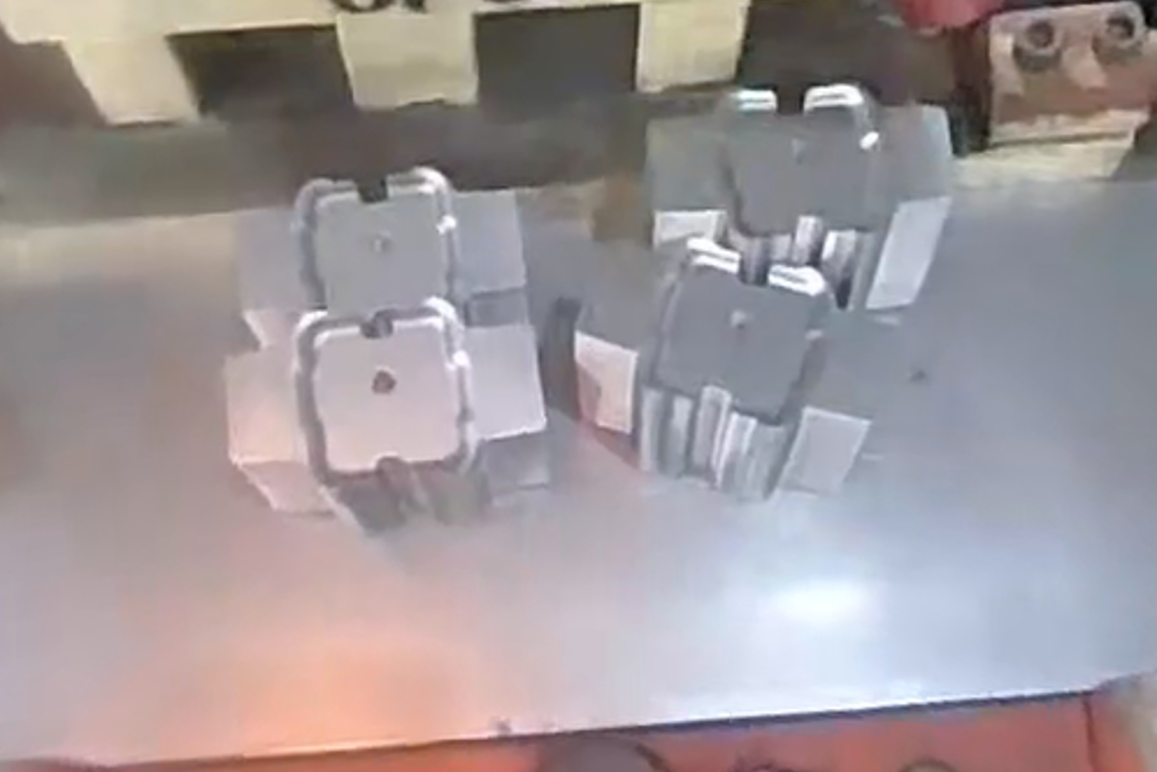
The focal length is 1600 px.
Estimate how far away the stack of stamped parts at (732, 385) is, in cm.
57.6
